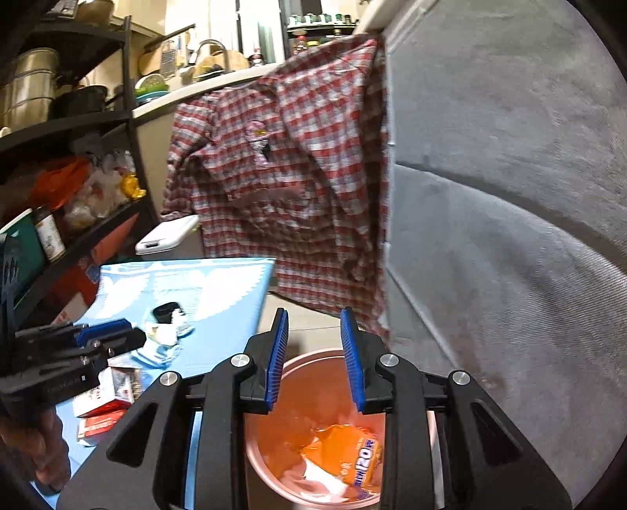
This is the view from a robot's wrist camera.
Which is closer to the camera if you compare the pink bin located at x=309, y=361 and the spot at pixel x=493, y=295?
the spot at pixel x=493, y=295
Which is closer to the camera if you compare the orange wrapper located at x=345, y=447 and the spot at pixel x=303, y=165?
the orange wrapper located at x=345, y=447
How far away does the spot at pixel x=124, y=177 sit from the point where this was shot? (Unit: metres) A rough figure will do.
0.70 m
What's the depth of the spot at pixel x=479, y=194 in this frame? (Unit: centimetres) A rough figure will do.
16 cm
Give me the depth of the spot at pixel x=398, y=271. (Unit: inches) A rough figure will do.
15 in
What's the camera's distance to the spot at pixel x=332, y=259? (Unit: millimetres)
708 mm
